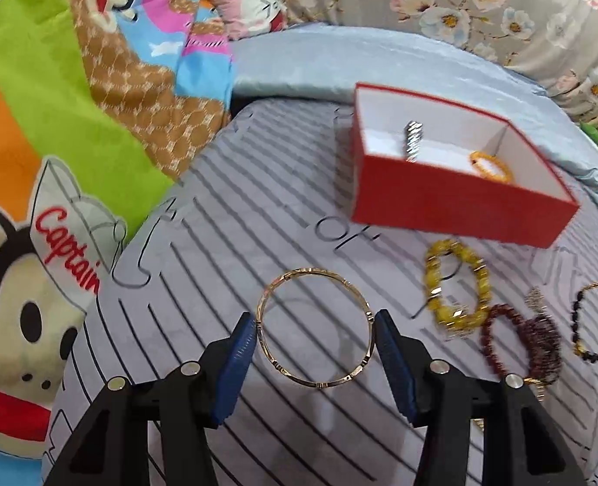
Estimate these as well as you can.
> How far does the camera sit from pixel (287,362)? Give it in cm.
14.5 cm
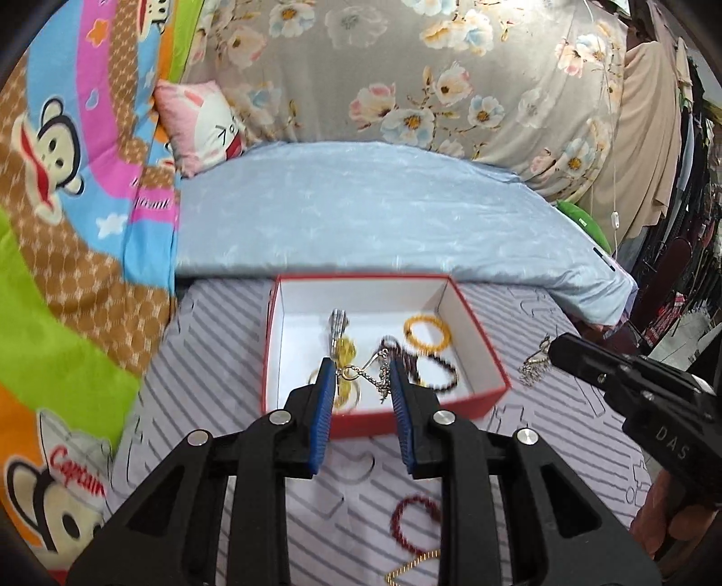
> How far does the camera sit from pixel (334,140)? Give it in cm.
100.5 cm
